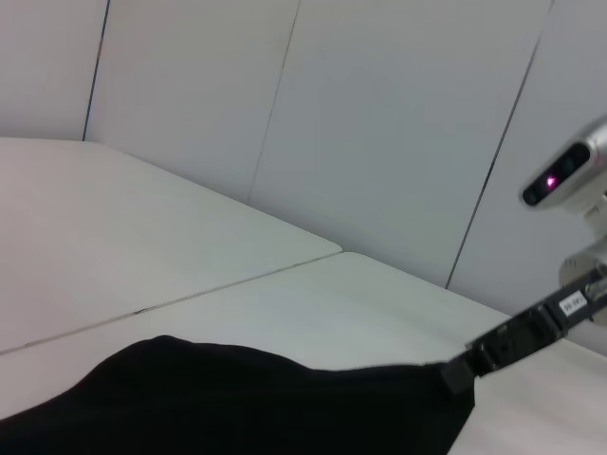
The camera sees the shirt near (237, 404) at a depth of forty centimetres.
The z-distance from the camera to pixel (287, 213) is one hundred one centimetres.
The range from the camera to pixel (332, 225) is ninety-eight centimetres.
